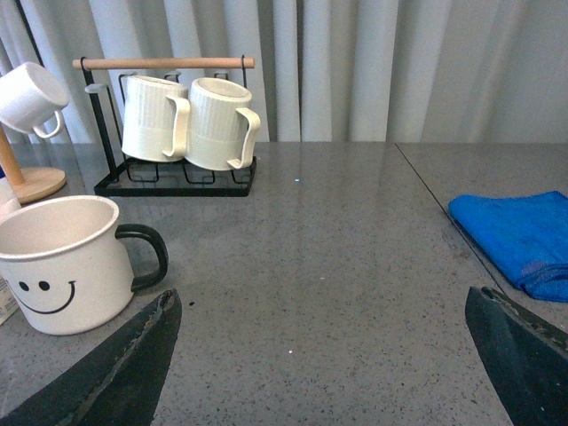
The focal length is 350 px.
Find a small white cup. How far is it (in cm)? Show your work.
Position in the image: (156, 111)
Edges: (153, 160), (158, 79)
Size in the image = sqrt((158 - 153)^2 + (160 - 79)^2) = 81 px
Actual size: about 10.1 cm
Depth = focal length * actual size / size in the image = 350 * 10.1 / 81 = 43.6 cm
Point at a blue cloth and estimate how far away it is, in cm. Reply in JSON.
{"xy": [521, 232], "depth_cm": 38.3}
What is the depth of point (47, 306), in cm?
26.5
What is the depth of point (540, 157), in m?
0.640
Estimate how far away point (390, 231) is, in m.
0.425
